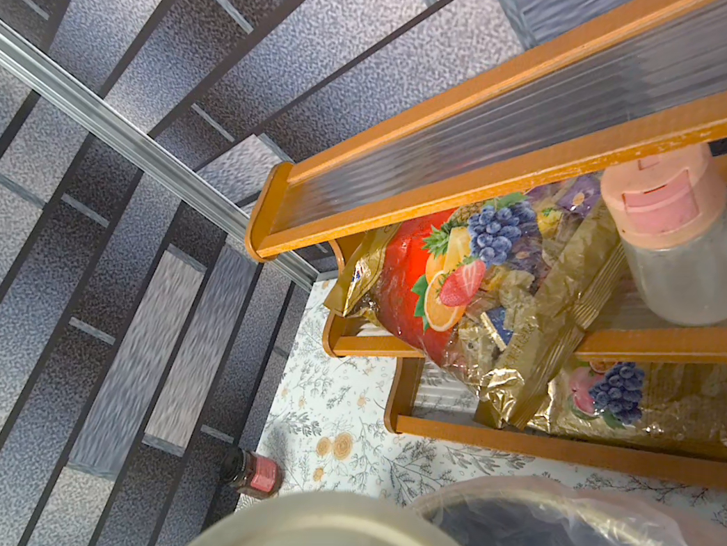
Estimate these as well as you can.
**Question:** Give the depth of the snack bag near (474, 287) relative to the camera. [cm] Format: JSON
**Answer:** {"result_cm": 38.3}

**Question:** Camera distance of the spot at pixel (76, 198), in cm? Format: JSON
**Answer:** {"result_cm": 68.4}

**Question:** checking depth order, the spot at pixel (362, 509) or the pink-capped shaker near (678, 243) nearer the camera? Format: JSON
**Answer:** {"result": "spot at pixel (362, 509)"}

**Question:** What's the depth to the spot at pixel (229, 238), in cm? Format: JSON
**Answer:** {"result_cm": 87.8}

